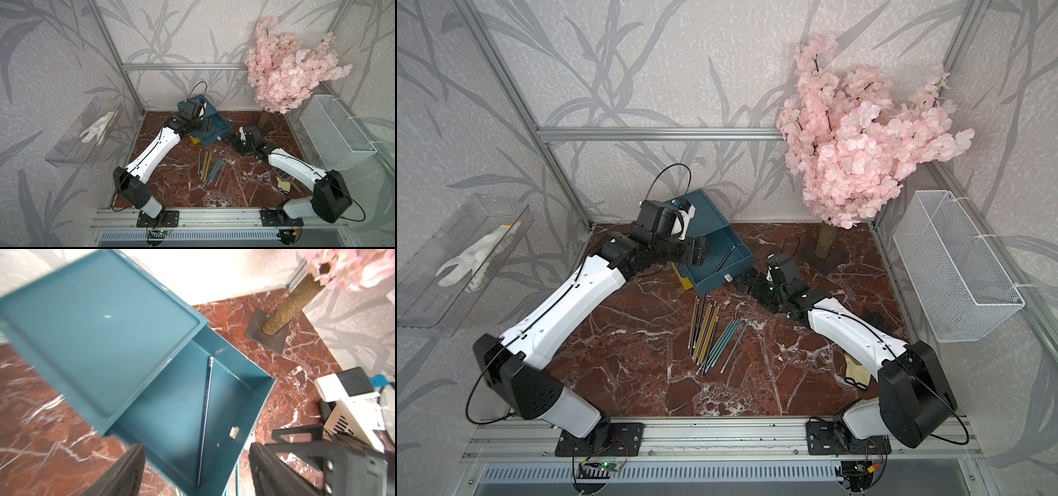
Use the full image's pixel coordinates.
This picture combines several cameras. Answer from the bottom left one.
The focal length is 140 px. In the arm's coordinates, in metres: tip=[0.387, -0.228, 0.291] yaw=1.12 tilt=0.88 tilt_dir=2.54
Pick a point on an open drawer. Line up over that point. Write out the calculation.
Open drawer: pixel (171, 420)
Where the gripper would land: (182, 441)
Error right in the picture ≈ -0.019 m
Error up in the picture ≈ 0.028 m
Picture right, in the arm's axes = (cos(yaw), sin(yaw)) = (cos(1.12), sin(1.12)) = (0.436, 0.900)
Picture up, in the arm's axes = (-sin(yaw), cos(yaw)) = (-0.900, 0.436)
Move = error right × picture right + error up × picture up = -0.019 × (0.436, 0.900) + 0.028 × (-0.900, 0.436) = (-0.033, -0.005) m
New position = tip + move = (0.387, -0.228) + (-0.033, -0.005) = (0.354, -0.233) m
Length of the move = √((-0.033)² + (-0.005)²) = 0.033 m
Lined up to begin with (within 0.02 m)? 0.033 ≥ 0.02, so no
